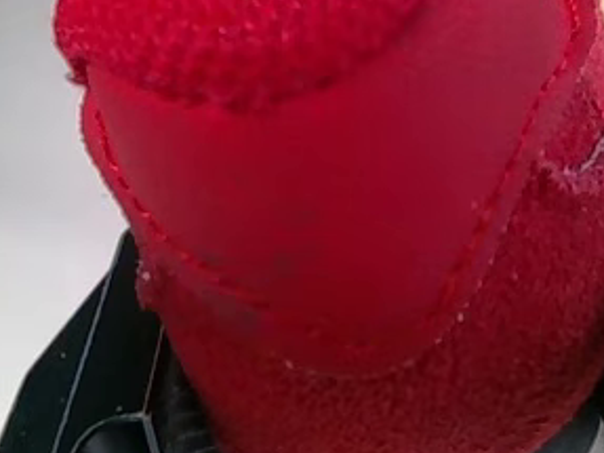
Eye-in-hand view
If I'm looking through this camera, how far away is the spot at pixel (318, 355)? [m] Close to 0.062 meters.
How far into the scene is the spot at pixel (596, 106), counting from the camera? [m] It's about 0.066 meters away.
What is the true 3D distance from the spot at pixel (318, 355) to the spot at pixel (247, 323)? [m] Around 0.006 meters.
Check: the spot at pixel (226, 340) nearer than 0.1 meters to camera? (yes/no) Yes.
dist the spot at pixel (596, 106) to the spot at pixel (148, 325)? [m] Roughly 0.042 meters in a straight line.
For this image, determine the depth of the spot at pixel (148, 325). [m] Approximately 0.073 meters.
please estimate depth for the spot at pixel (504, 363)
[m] 0.069 meters, roughly.
